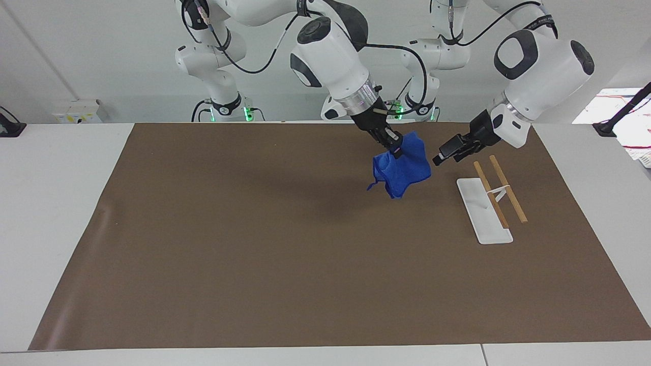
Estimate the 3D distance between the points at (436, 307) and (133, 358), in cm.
77.5
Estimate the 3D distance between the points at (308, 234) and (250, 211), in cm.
20.5
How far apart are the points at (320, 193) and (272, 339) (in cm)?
45.8
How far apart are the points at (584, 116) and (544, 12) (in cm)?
203.9
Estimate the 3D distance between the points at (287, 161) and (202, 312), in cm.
55.0
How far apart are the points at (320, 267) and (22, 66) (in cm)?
196.7
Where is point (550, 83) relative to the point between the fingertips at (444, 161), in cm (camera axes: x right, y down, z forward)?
9.9, -12.5, -23.9
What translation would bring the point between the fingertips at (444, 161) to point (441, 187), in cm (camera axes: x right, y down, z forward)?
8.9, 7.0, 26.5
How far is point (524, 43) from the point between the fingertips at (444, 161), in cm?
30.4
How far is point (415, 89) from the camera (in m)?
1.259
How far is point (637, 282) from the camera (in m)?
0.900
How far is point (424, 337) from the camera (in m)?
0.795
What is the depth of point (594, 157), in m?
1.176
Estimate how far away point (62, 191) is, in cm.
102.9
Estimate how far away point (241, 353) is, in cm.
77.1
